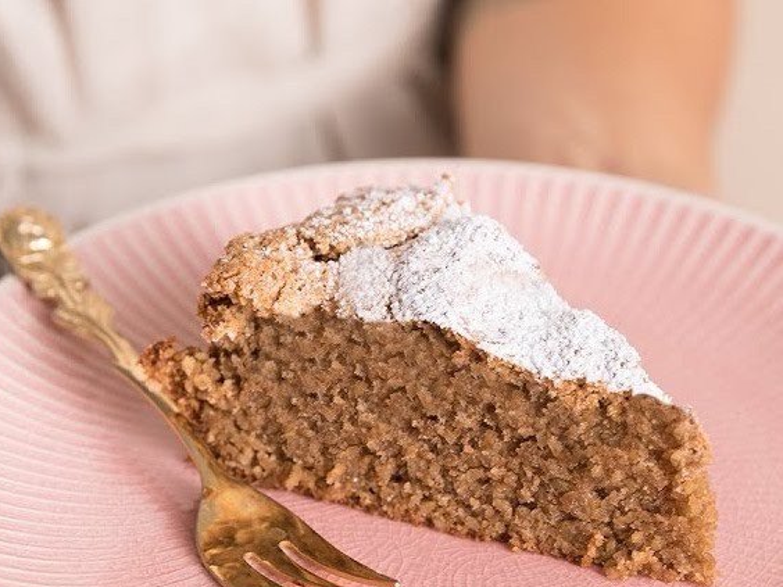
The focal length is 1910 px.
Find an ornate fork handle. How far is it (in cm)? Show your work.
Pixel: (82, 307)
Opposite edges: (4, 213), (221, 479)
Size in the image = √((221 − 4)² + (479 − 213)²) = 343 px
True size ≈ 7.8 cm
Distance = focal length × true size ÷ size in the image = 1910 × 7.8 ÷ 343 = 43.4 cm
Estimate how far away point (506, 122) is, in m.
0.52
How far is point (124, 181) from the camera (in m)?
0.52
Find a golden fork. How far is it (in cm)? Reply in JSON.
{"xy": [226, 501], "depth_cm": 39.6}
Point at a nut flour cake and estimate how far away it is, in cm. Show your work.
Pixel: (442, 387)
Opposite edges: (204, 287), (712, 504)
Size in the image = √((712 − 204)² + (504 − 287)²) = 552 px
True size ≈ 11.7 cm
Distance = focal length × true size ÷ size in the image = 1910 × 11.7 ÷ 552 = 40.5 cm
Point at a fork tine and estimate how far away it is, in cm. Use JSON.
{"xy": [300, 576], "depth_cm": 37.2}
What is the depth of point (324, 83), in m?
0.53
